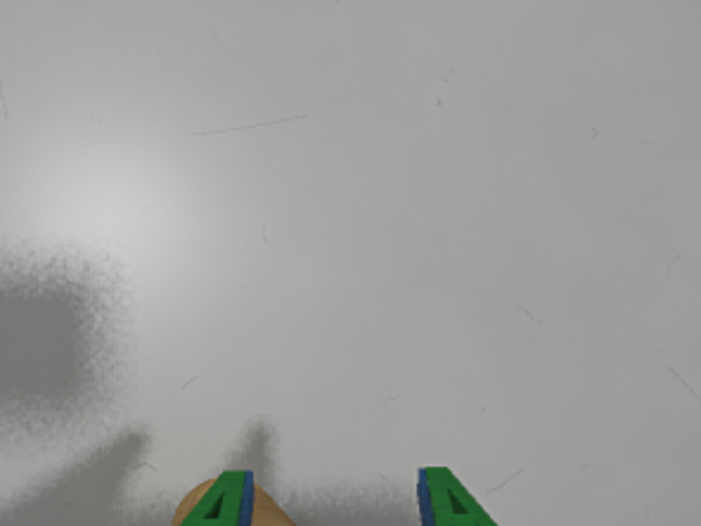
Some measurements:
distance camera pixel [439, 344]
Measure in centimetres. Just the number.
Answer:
31.9
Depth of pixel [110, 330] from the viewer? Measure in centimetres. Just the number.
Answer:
29.4
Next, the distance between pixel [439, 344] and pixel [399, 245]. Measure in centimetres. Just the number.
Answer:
3.2
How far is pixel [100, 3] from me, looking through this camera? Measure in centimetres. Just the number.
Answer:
29.3
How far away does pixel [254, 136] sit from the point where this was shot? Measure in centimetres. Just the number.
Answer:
30.4
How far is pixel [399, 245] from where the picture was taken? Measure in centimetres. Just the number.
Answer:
31.6
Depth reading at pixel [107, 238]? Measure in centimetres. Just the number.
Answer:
29.3
